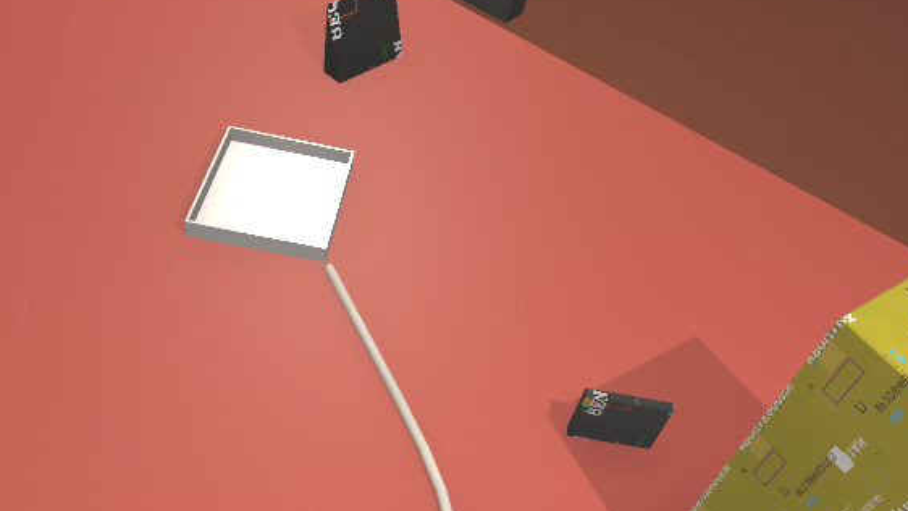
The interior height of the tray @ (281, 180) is 12 mm.
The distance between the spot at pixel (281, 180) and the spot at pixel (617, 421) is 320 mm.
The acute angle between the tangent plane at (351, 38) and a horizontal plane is 72 degrees.
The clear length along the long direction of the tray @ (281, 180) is 108 mm.
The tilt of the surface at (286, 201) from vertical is 90 degrees.
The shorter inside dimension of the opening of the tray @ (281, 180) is 94 mm.
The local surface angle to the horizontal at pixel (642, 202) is 0 degrees.
